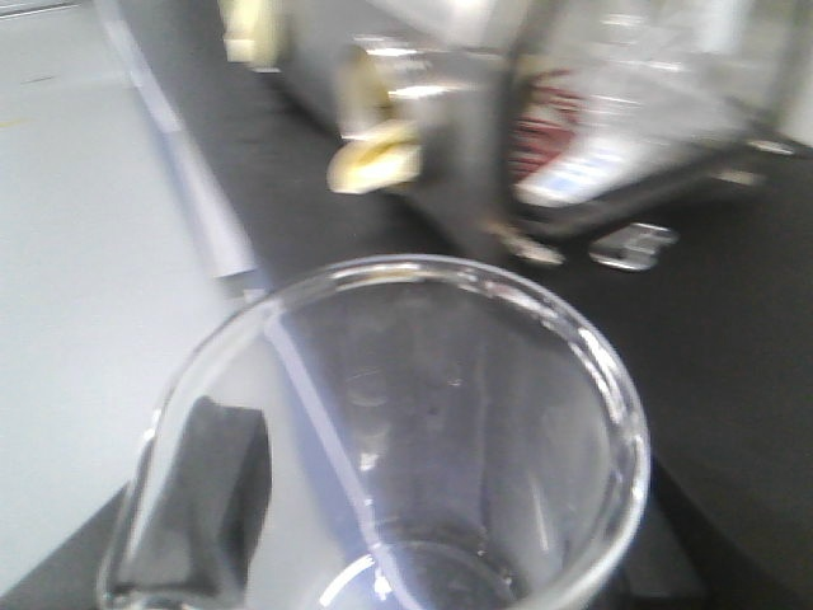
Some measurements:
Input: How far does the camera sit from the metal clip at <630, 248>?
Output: 65.9 cm.
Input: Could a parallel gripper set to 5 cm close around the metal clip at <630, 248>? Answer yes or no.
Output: No.
